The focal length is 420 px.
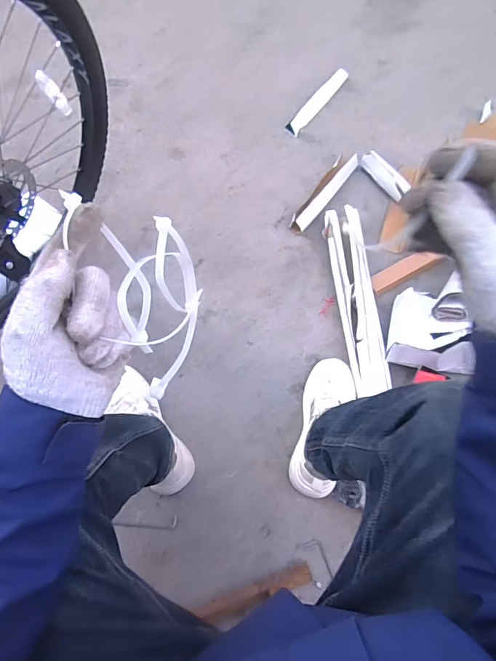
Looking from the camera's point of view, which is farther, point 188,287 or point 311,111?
point 311,111

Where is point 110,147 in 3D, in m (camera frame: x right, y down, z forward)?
(-0.351, -0.466, 1.076)

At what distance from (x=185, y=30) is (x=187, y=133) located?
352mm

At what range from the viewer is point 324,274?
3.318ft

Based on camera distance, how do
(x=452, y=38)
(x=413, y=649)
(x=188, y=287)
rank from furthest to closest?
(x=452, y=38)
(x=188, y=287)
(x=413, y=649)

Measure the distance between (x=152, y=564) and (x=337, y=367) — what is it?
525 millimetres

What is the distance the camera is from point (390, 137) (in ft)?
3.655

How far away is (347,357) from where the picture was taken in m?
0.935

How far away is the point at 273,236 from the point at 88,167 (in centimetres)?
43.8

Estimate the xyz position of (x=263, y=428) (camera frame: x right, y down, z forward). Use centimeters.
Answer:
(3.2, 20.4, 87.6)

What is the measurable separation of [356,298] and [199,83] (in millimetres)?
748

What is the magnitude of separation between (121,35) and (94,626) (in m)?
1.365

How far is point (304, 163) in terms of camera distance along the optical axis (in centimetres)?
109.2

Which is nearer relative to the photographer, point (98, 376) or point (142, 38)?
point (98, 376)

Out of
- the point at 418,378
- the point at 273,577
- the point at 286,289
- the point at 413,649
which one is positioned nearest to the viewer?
the point at 413,649

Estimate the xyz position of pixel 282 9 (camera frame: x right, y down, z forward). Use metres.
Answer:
(0.100, -0.931, 1.224)

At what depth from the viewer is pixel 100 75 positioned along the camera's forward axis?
74.2 centimetres

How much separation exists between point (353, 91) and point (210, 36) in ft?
1.438

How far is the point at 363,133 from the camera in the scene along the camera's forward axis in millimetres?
1122

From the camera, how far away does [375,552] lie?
41.8 centimetres

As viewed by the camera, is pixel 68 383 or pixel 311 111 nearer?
pixel 68 383

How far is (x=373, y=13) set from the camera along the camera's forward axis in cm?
126.2

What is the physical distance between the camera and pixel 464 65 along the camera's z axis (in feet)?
4.011
